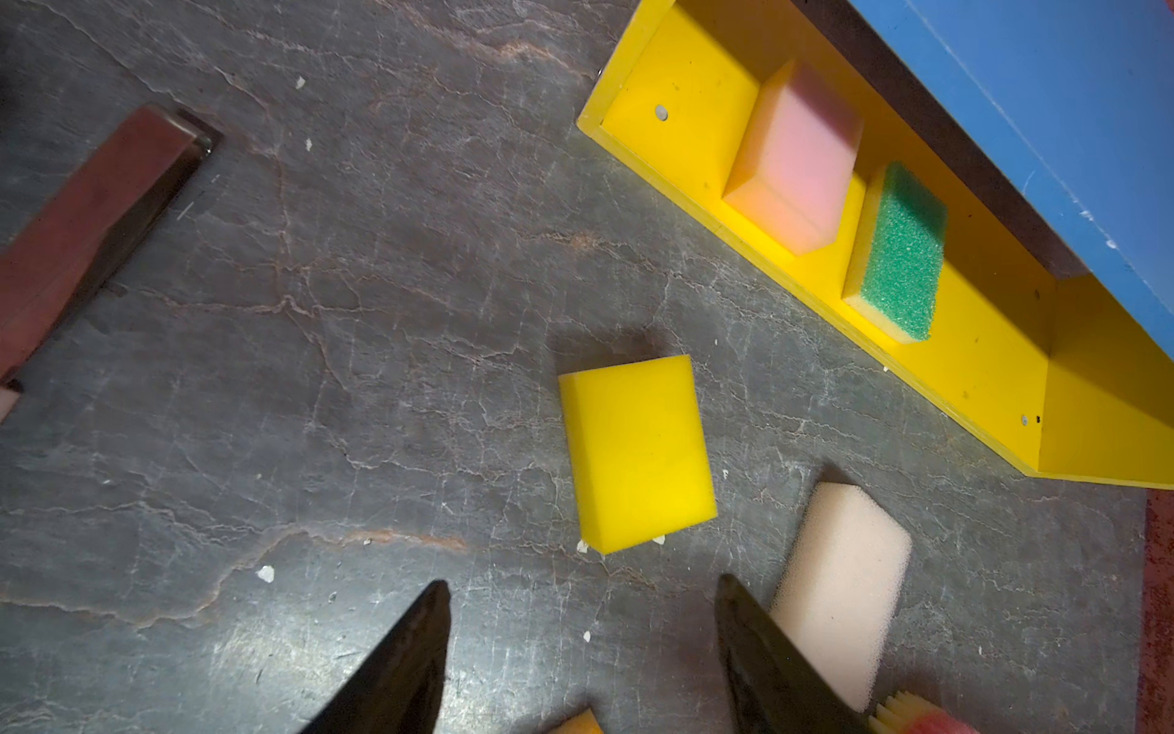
### With the least rotation, the arm should get the yellow base tier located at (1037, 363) off the edge of the image. Should the camera yaw left or right?
left

### Held up as a printed transparency and seen from its reverse side, which side of the yellow base tier would the white sponge located at (833, 607) be on, right or left?
right

### From the viewpoint of someone looking back toward the camera, is the small yellow sponge located at (630, 406) left of the white sponge located at (833, 607)?
no

